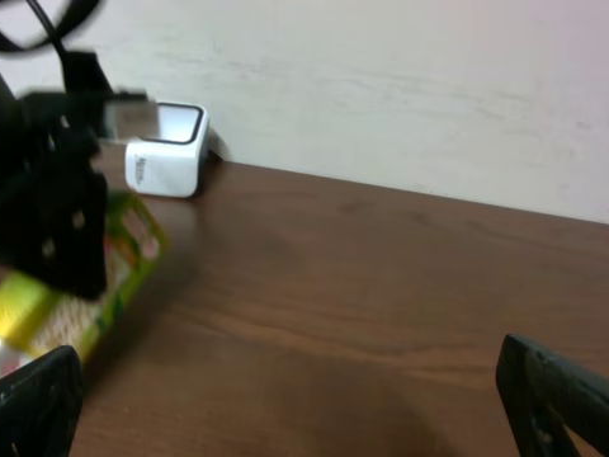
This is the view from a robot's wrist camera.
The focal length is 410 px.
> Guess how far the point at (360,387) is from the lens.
around 294 millimeters
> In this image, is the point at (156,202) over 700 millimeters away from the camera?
nope
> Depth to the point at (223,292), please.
around 360 millimeters
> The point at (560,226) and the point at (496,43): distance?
around 249 millimeters
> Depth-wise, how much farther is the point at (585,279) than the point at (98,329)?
around 217 millimeters
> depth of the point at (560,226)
around 554 millimeters
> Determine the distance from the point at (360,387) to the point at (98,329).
around 179 millimeters
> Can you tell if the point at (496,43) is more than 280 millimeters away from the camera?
yep
